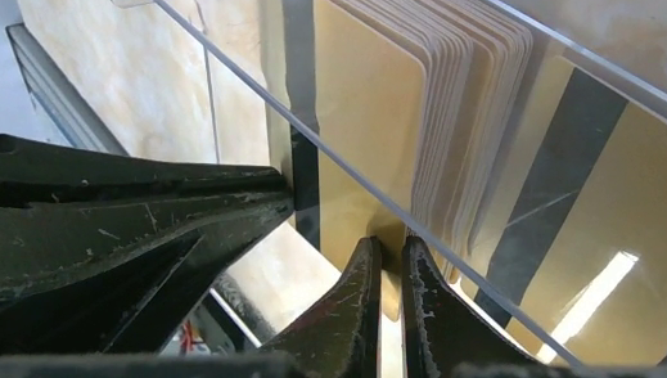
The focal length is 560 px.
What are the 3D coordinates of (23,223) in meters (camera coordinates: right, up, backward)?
(-0.055, -0.006, -0.108)

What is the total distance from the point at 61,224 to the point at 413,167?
69 millimetres

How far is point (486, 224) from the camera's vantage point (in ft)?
0.467

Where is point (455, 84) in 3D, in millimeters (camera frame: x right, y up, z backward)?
(25, 22, -112)

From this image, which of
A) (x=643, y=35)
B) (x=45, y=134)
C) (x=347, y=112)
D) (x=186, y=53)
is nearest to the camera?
(x=643, y=35)

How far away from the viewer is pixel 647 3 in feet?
0.307

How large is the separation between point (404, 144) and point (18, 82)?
0.643 m

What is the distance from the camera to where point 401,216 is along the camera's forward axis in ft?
0.413

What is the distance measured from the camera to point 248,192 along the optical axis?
15.9cm

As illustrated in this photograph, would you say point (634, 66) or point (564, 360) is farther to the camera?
point (564, 360)

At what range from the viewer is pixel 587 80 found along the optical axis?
107 millimetres

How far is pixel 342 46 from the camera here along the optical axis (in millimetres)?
118

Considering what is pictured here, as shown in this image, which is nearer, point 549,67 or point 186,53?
point 549,67

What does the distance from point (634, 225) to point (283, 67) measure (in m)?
0.085

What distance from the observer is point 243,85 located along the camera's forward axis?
0.241 meters

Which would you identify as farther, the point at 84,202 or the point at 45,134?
the point at 45,134

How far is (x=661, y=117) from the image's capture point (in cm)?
9.9

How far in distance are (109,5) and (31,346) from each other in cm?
24.5

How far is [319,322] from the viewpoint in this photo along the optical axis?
89mm

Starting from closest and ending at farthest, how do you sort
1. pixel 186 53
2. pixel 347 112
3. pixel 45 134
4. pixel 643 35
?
pixel 643 35
pixel 347 112
pixel 186 53
pixel 45 134

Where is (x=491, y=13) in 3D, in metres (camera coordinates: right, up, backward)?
(0.035, 0.039, -0.117)

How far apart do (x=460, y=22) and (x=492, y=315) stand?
0.285 feet

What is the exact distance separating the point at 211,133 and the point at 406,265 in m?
0.194
